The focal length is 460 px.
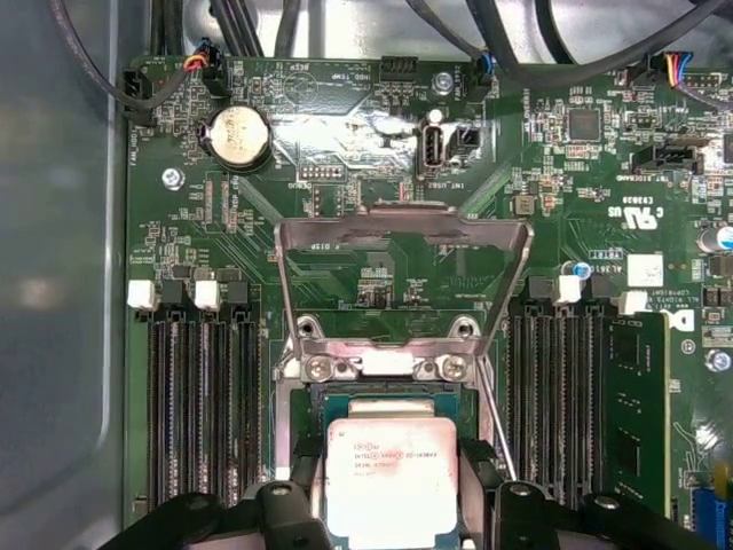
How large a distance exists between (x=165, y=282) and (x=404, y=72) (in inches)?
4.28

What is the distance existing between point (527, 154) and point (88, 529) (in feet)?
0.64

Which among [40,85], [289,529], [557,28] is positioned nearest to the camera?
[289,529]

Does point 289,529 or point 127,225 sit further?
point 127,225

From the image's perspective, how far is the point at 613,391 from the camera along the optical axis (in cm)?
15.4

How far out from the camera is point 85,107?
139 mm

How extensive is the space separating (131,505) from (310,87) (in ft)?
0.53

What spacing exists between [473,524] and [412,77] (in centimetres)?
14.6

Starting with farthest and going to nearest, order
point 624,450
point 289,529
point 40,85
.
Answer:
point 624,450 > point 40,85 > point 289,529

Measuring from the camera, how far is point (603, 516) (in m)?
0.10

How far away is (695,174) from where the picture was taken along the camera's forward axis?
0.544ft

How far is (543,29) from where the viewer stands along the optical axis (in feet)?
0.56

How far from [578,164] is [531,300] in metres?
0.06

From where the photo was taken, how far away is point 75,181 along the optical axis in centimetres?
13.4

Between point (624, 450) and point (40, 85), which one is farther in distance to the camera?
point (624, 450)

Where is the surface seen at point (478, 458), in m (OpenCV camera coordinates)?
(0.034, 0.054, 0.137)

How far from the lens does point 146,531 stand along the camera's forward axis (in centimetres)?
9.2

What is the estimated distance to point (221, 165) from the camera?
160mm

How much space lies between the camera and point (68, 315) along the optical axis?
5.17 inches

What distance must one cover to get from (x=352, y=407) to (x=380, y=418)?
10 mm

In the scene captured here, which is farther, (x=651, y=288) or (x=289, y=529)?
(x=651, y=288)

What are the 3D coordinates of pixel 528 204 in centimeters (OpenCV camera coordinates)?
(5.9, -2.8, 16.2)

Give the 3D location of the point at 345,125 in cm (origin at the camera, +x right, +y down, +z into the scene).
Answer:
(-0.7, -5.6, 16.2)
